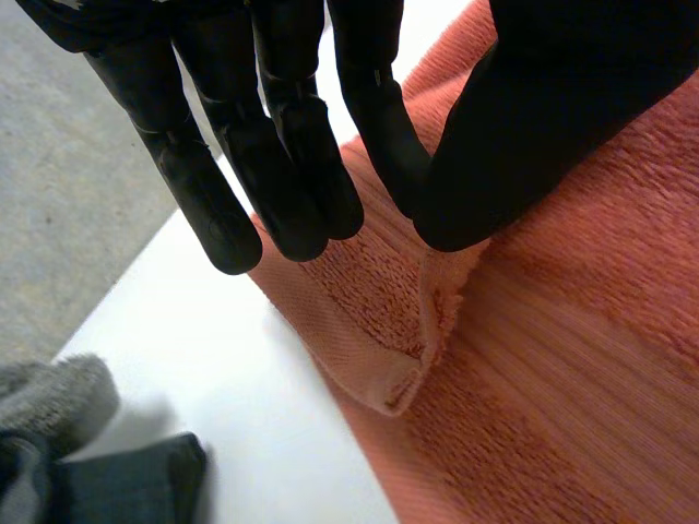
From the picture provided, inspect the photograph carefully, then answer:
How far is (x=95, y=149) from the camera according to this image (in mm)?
503

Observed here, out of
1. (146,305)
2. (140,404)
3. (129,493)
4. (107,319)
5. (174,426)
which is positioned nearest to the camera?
(129,493)

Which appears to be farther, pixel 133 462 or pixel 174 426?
pixel 174 426

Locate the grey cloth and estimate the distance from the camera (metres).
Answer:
(44, 405), 0.156 metres

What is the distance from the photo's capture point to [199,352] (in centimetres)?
25.5

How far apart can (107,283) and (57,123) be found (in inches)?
7.53

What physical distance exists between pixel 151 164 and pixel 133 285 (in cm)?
16.8

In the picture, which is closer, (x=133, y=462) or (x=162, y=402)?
(x=133, y=462)

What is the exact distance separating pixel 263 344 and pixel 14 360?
0.440 meters

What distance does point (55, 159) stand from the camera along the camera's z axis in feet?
1.580

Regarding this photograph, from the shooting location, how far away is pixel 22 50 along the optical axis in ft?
1.486

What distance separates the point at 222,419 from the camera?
0.656ft

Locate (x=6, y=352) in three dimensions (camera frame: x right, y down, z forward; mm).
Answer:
(-390, 98, 481)

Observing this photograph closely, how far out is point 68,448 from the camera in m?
0.161

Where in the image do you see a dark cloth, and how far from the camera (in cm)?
(132, 480), 14.1 cm

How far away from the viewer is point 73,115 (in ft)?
1.593

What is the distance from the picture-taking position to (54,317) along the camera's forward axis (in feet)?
1.648

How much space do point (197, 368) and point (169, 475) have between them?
0.104 meters

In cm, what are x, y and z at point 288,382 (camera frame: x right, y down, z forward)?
(-2.7, 5.1, 18.8)
